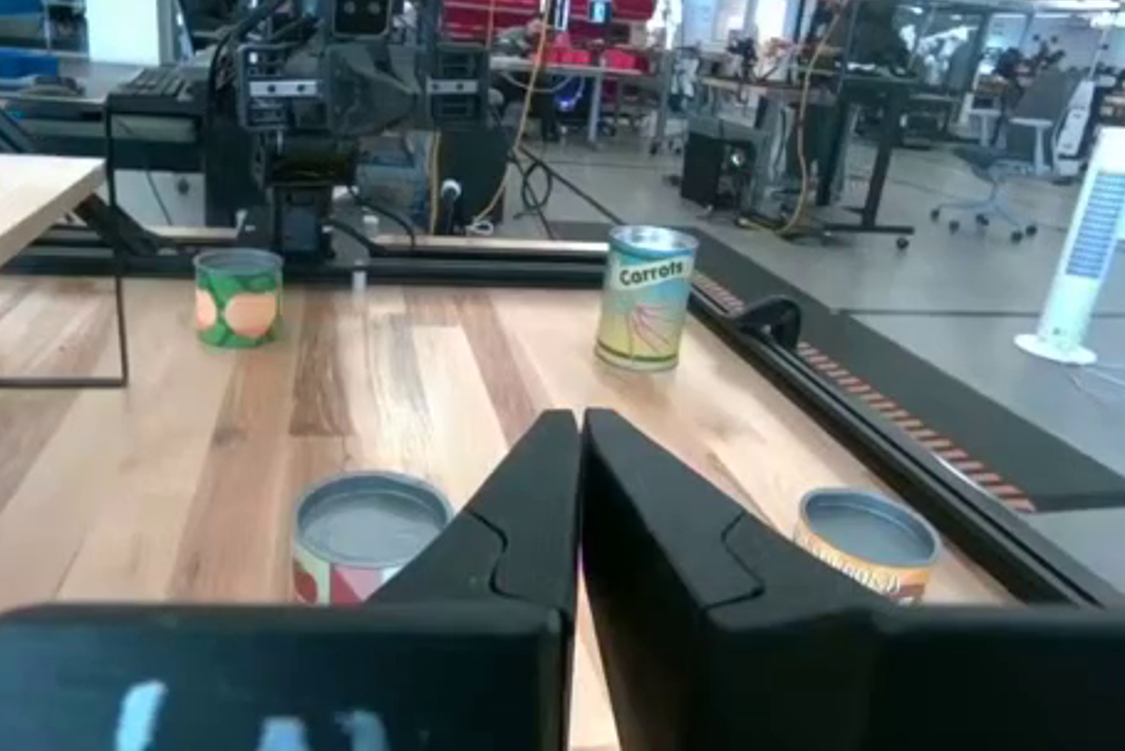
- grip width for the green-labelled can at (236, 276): 0.060 m.
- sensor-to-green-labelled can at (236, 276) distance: 0.585 m.
